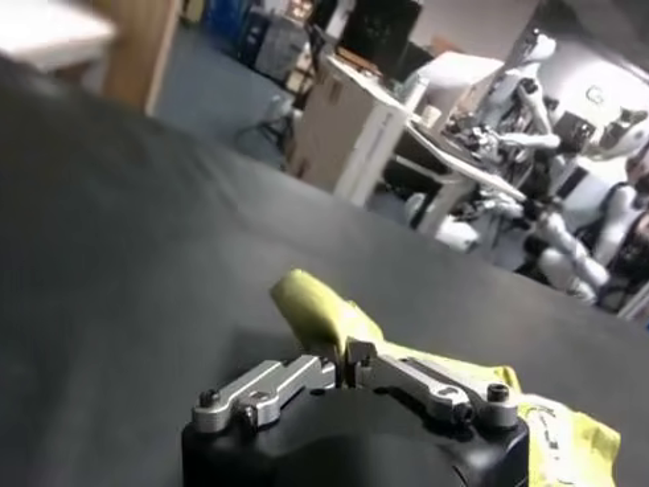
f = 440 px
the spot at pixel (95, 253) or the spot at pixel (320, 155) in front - The spot at pixel (95, 253).
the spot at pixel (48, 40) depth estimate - 75 cm.
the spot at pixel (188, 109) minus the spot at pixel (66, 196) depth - 301 cm.
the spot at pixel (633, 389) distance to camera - 51 cm.
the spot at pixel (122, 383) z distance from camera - 25 cm.
